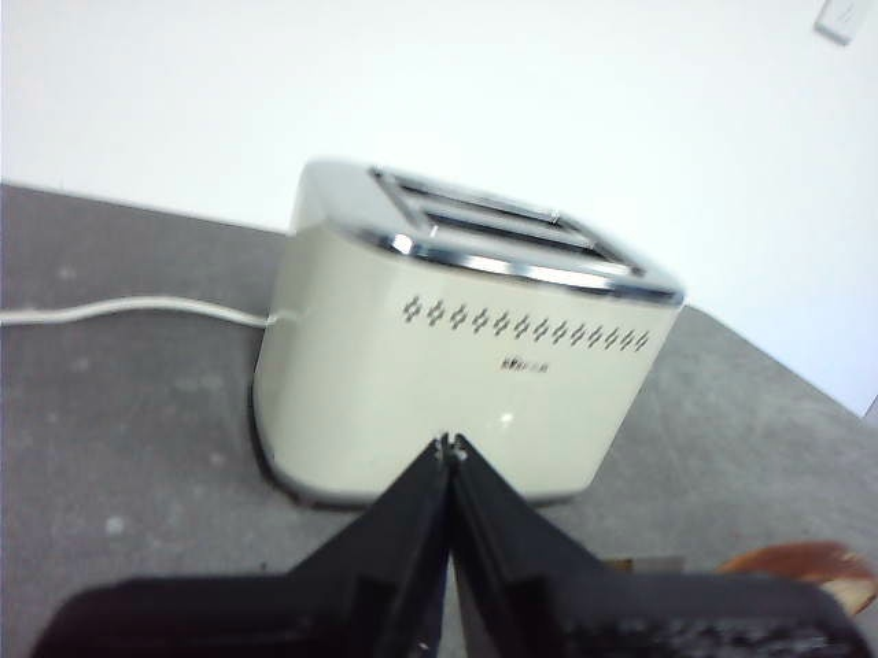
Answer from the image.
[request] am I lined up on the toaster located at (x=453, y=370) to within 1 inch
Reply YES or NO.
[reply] NO
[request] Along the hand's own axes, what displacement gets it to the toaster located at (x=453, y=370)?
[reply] right 2 mm, down 69 mm and forward 197 mm
